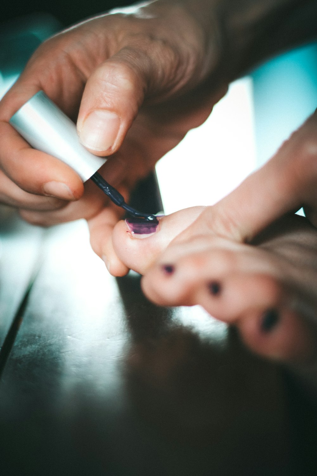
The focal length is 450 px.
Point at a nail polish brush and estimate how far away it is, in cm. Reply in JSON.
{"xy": [65, 145], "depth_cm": 15.0}
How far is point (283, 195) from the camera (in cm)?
11.7
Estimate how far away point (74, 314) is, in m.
0.140
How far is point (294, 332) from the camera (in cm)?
9.7
